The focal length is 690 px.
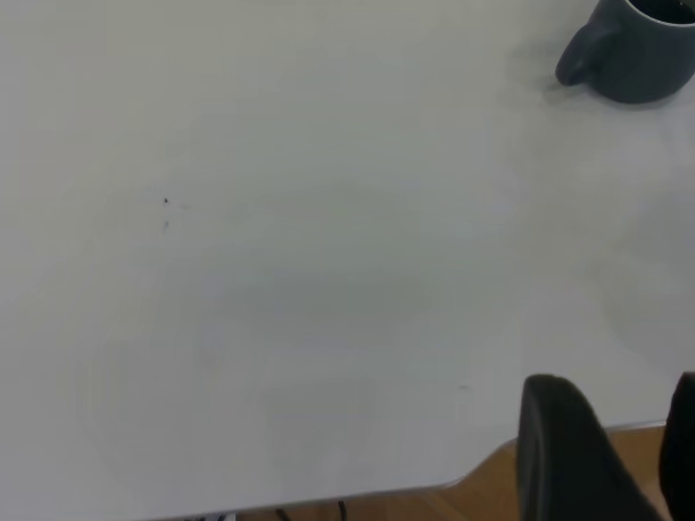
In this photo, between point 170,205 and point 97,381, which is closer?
point 97,381

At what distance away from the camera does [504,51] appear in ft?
1.972

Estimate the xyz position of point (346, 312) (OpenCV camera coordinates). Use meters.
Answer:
(-0.001, 0.037, 0.496)

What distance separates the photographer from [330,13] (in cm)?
62.3

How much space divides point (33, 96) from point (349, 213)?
0.285 metres

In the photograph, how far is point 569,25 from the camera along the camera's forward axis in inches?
24.13

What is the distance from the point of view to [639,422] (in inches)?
18.01

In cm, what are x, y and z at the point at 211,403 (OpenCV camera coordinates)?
(-9.1, 9.6, 46.8)

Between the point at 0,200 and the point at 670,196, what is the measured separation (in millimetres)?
511

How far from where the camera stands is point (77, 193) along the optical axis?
543 mm

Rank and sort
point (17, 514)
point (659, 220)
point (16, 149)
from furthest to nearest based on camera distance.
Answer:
point (16, 149), point (659, 220), point (17, 514)

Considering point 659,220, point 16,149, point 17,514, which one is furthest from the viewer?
point 16,149

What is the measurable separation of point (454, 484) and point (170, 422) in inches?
7.45

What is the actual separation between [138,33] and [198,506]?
40.3 cm

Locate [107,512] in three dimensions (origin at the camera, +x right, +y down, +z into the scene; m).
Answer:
(-0.149, 0.157, 0.439)

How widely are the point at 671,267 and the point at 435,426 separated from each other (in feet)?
0.692

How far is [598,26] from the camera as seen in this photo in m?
0.524

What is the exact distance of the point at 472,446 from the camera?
453 mm

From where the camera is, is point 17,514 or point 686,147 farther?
point 686,147

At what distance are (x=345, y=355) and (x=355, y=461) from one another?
72 millimetres

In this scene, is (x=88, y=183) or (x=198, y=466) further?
(x=88, y=183)

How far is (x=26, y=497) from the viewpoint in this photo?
1.456 feet

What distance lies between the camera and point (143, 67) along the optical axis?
59.8cm
